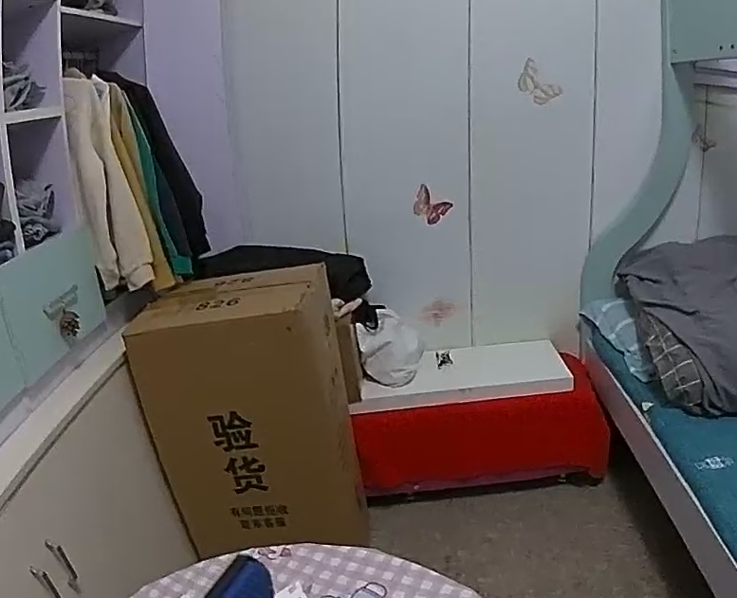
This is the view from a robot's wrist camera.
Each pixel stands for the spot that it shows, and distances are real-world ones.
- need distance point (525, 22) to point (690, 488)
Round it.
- 1.4 meters
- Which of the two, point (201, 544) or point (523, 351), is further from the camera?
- point (523, 351)
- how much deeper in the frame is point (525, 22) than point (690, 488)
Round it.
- 0.6 meters
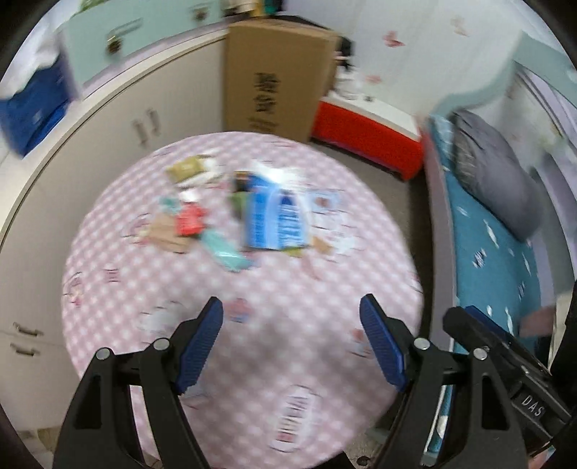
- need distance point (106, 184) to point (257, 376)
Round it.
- 0.7 meters
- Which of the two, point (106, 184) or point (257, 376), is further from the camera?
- point (106, 184)
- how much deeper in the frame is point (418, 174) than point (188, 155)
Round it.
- 1.2 meters
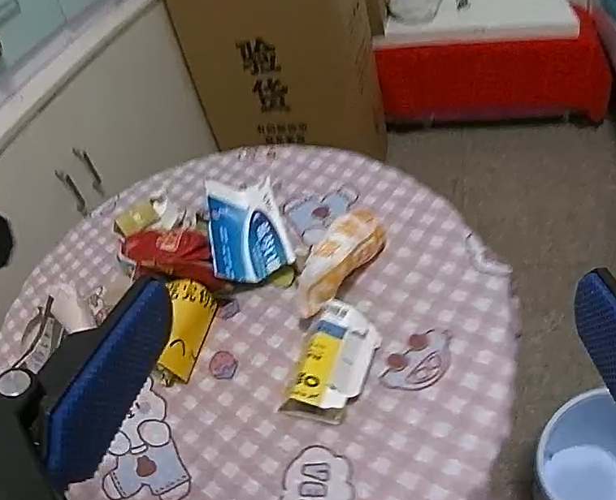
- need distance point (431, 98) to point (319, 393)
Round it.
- 1.4 meters
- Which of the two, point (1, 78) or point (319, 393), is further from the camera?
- point (1, 78)
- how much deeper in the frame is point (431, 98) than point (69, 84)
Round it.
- 0.7 meters
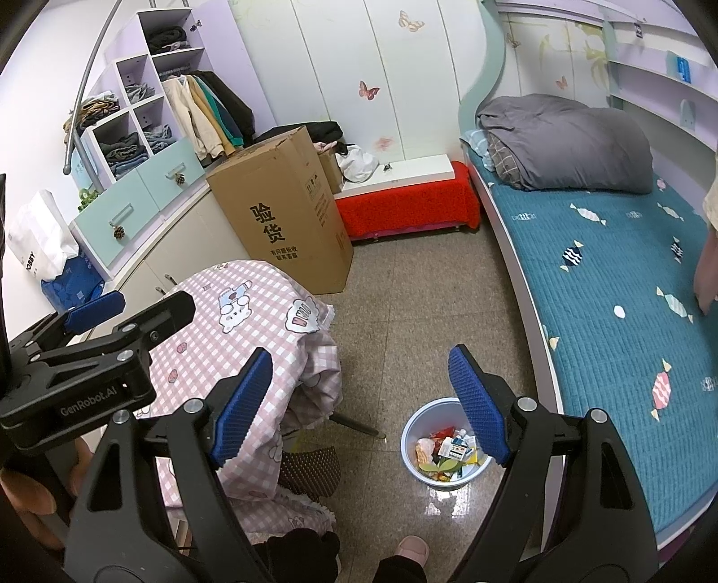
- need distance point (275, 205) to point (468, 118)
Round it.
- 1.2 meters
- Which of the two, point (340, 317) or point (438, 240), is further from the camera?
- point (438, 240)
